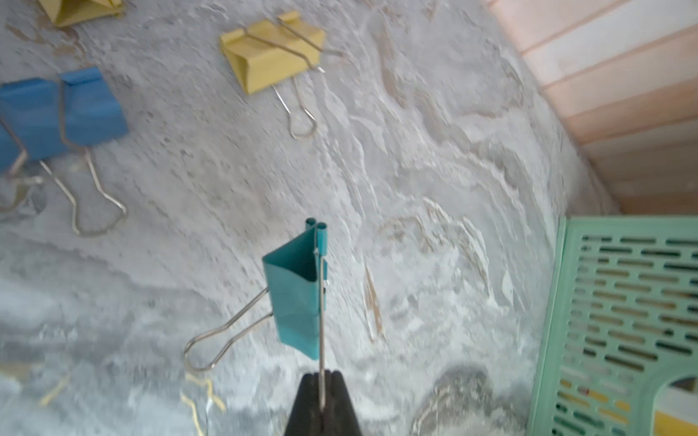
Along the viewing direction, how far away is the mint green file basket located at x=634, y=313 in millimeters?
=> About 310 mm from the camera.
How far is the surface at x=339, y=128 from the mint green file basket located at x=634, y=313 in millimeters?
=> Looks like 346 mm.
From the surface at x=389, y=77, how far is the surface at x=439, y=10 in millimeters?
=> The distance is about 84 mm.
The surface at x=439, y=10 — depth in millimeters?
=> Depth: 240 mm.
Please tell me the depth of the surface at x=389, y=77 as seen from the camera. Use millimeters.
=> It's about 207 mm away.
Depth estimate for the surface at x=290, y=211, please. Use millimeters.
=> Maybe 161 mm.
